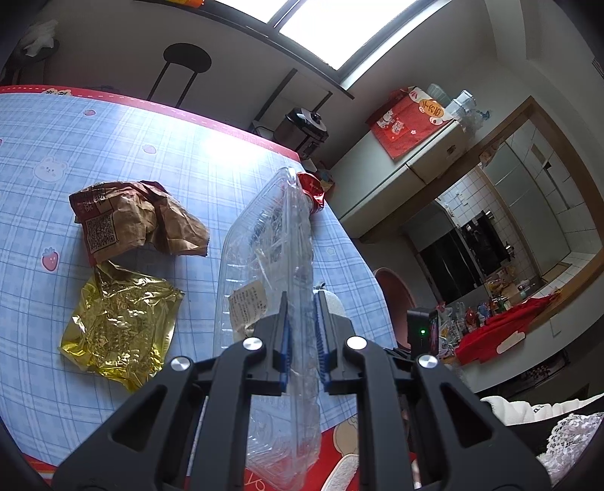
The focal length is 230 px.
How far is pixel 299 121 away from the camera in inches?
44.96

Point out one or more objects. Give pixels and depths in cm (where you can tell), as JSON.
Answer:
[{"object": "gold foil wrapper", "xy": [116, 332], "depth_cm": 15.4}, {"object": "clear plastic container", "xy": [271, 264]}, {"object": "crumpled brown paper bag", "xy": [136, 223], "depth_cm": 18.2}]

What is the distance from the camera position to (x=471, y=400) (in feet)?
0.145

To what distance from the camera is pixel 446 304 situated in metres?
2.813

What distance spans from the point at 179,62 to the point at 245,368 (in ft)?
3.829

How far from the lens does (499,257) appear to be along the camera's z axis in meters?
2.566

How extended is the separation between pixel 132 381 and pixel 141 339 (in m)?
0.045

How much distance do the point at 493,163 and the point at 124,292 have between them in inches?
156.60

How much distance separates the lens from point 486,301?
2.132 m

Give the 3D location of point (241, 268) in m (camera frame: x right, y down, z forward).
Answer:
(-0.044, 0.019, 0.166)

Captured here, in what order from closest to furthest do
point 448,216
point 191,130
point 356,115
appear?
1. point 191,130
2. point 356,115
3. point 448,216

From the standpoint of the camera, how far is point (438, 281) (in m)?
2.939

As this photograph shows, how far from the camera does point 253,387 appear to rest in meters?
0.064

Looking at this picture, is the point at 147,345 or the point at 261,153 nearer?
the point at 147,345

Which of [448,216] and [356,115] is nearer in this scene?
[356,115]

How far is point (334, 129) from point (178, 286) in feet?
5.825

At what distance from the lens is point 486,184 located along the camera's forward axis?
2744mm

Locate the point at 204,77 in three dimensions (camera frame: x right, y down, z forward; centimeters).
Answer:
(-53.4, -90.1, 94.7)
